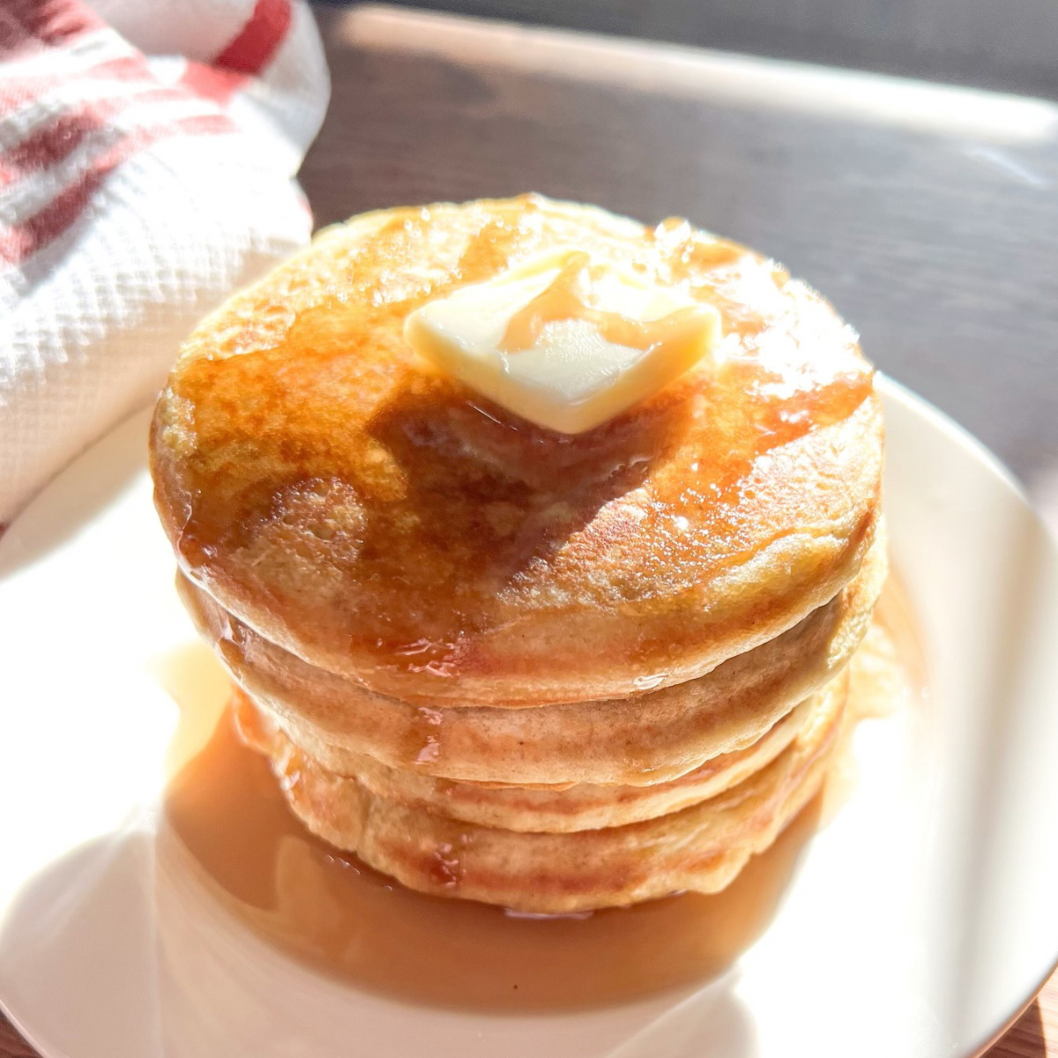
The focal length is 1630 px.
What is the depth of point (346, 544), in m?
0.223
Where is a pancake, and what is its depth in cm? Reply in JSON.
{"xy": [504, 497], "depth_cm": 22.8}
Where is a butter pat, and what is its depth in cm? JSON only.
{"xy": [565, 339], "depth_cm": 23.4}
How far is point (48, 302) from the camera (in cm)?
29.9
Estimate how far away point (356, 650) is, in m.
0.217
